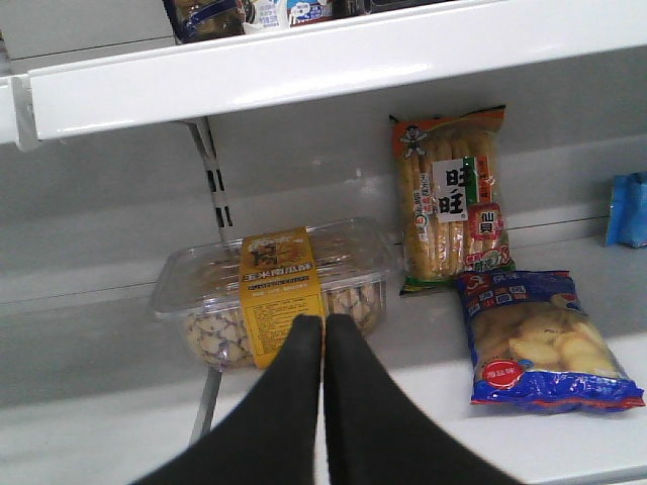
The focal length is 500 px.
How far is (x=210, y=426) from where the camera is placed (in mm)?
428

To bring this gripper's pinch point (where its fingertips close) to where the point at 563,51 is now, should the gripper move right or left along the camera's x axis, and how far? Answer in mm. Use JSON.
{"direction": "right", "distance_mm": 104}

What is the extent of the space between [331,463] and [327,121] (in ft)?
1.735

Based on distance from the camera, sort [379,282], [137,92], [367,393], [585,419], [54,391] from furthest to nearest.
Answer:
[54,391]
[379,282]
[585,419]
[137,92]
[367,393]

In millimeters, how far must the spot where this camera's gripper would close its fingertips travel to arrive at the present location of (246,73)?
146

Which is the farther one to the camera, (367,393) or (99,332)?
(99,332)

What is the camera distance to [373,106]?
1.957 ft

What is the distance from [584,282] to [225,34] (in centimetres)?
44.9

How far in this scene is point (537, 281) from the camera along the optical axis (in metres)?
0.491

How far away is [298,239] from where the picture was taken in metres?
0.530

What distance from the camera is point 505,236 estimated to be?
22.37 inches

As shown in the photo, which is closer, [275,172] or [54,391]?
[54,391]

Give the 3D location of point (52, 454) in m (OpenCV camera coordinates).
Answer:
(-0.231, 0.193, 0.425)

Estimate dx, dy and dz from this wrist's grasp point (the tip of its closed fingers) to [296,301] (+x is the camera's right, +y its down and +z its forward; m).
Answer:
(-0.025, 0.037, 0.322)

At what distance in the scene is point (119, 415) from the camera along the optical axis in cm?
45.8

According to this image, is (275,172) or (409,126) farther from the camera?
(275,172)

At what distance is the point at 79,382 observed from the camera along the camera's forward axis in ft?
1.695

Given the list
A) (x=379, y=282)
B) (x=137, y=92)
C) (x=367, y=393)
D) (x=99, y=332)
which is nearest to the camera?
(x=367, y=393)

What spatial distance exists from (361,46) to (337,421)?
7.00 inches

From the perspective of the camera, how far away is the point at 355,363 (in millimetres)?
92

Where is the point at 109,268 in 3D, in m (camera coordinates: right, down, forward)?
(-0.283, 0.055, 0.661)

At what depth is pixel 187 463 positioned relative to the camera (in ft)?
0.202

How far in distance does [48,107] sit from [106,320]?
470mm

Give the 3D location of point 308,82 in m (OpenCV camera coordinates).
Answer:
(-0.007, -0.064, 0.223)

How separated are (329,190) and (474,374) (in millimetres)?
305

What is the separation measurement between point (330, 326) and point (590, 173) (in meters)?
0.630

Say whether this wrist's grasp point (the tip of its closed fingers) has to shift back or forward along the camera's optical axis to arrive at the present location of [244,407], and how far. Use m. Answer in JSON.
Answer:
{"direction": "back", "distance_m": 0.043}
